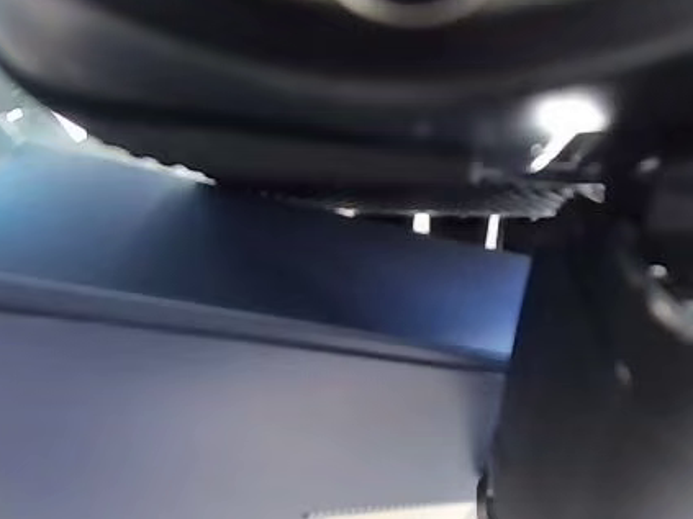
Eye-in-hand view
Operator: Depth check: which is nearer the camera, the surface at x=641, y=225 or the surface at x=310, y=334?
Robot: The surface at x=641, y=225
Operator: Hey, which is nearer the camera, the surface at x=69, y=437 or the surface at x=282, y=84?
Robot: The surface at x=282, y=84
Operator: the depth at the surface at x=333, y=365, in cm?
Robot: 7.5 cm
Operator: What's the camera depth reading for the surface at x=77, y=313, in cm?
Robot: 7.1 cm
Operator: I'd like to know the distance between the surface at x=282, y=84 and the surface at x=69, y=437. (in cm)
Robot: 6.7 cm
